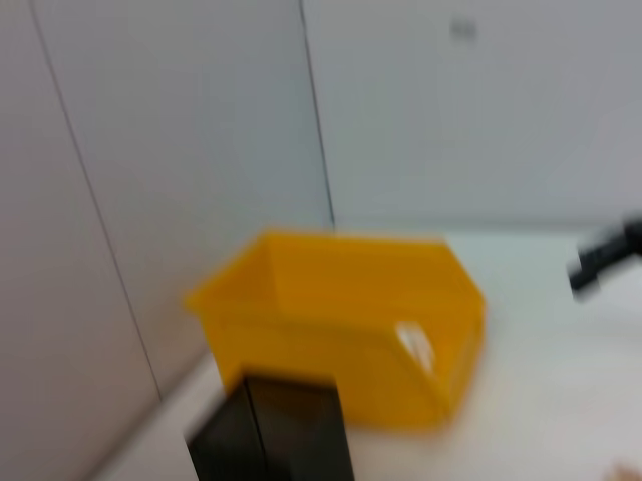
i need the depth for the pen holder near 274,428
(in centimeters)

~41 centimeters.

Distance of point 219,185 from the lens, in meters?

~0.63 meters.

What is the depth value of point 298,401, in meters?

~0.42 meters.

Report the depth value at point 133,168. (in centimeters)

~52 centimeters.

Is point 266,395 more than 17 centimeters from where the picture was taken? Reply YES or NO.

YES.

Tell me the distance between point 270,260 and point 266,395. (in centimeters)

~22 centimeters.

